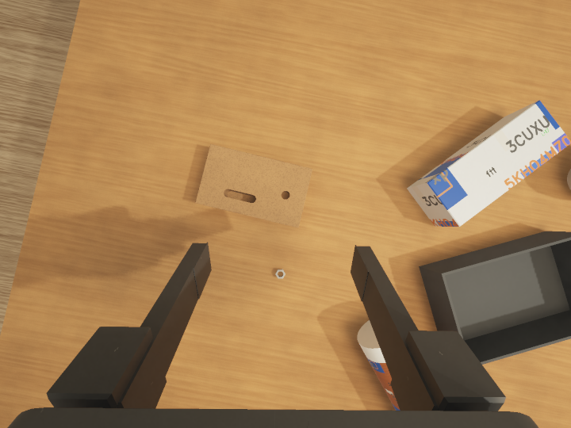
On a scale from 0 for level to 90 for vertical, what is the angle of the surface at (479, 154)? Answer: 0 degrees
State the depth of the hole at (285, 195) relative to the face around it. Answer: 0.009 meters
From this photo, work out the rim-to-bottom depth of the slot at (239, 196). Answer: 0.017 meters
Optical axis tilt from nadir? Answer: 2 degrees
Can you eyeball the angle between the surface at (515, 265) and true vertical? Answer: 90 degrees
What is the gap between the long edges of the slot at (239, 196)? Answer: 0.009 meters
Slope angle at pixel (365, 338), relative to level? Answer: 90 degrees
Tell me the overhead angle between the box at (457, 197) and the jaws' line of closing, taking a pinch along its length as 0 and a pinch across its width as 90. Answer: 37 degrees
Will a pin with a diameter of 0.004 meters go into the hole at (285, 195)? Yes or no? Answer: yes
